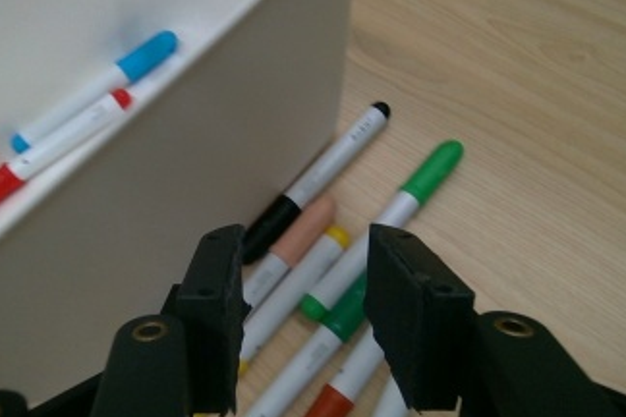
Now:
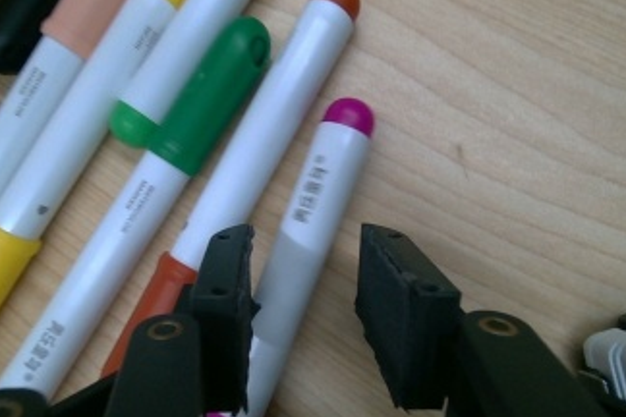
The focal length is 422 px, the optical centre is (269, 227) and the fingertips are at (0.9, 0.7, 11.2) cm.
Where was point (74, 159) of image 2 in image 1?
[277, 321]
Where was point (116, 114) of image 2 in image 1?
[305, 300]
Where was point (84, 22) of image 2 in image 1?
[294, 247]
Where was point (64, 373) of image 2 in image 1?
out of view
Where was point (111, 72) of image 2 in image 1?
[305, 279]
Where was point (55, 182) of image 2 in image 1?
[266, 333]
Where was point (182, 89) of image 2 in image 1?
[345, 294]
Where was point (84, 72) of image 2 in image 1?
[290, 274]
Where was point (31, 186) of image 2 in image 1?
[256, 335]
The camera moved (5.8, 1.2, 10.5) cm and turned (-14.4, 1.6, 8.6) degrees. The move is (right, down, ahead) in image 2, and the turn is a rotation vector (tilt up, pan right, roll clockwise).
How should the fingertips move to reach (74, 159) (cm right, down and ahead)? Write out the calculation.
Same point in image 1: (277, 321)
Lens distortion: small
Without the rotation = (277, 321) rotated by (14.4, -1.6, -8.6) degrees = (271, 212)
Shift in x = 271 - 74 = 197 px
Pixels from centre = 271 - 269 = 2 px
Depth = (focal length * move right - pixels from centre * move ahead) / shift = (422 * 5.8 - 2 * 10.5) / 197 = (2447.6 - 21) / 197 = 2426.6 / 197 = 12.3 cm
Right of the camera = (x - centre x) * depth / focal length = (74 - 269) * 12.3 / 422 = -5.7 cm
Down from the camera = (y - centre y) * depth / focal length = (159 - 227) * 12.3 / 422 = -2.0 cm
Offset = (right, down, depth) - fingertips = (-5.7, -2.0, 12.3) - (0.9, 0.7, 11.2) = (-6.6, -2.7, 1.1) cm
Between the fingers? no
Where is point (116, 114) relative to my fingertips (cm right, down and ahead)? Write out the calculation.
Same point in image 1: (305, 300)
Lens distortion: small
Without the rotation = (305, 300) rotated by (14.4, -1.6, -8.6) degrees = (295, 188)
Shift in x = 295 - 116 = 179 px
Pixels from centre = 295 - 269 = 26 px
Depth = (focal length * move right - pixels from centre * move ahead) / shift = (422 * 5.8 - 26 * 10.5) / 179 = (2447.6 - 273) / 179 = 2174.6 / 179 = 12.1 cm
Right of the camera = (x - centre x) * depth / focal length = (116 - 269) * 12.1 / 422 = -4.4 cm
Down from the camera = (y - centre y) * depth / focal length = (114 - 227) * 12.1 / 422 = -3.2 cm
Offset = (right, down, depth) - fingertips = (-4.4, -3.2, 12.1) - (0.9, 0.7, 11.2) = (-5.3, -3.9, 0.9) cm
Between the fingers? no
